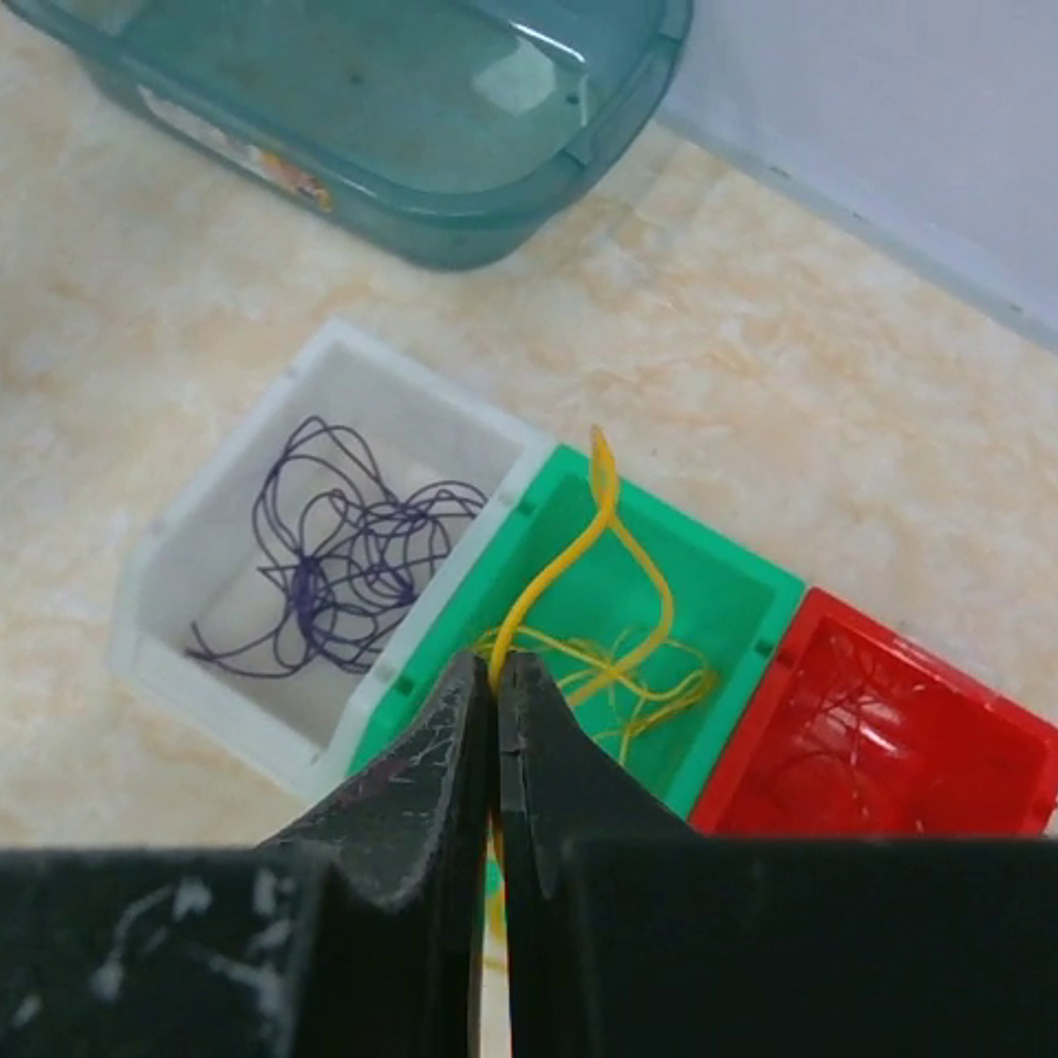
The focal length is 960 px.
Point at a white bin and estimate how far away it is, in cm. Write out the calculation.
Location: (446, 439)
Edge pixels: (198, 724), (426, 369)
Size in the image = sqrt((426 - 198)^2 + (724 - 369)^2) = 422 px
True size ≈ 18.1 cm
Distance = focal length * true size / size in the image = 960 * 18.1 / 422 = 41.2 cm
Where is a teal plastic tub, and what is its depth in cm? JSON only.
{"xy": [433, 115], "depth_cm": 58.0}
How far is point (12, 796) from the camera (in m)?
0.420
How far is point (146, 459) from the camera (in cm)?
48.5
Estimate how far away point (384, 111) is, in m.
0.580
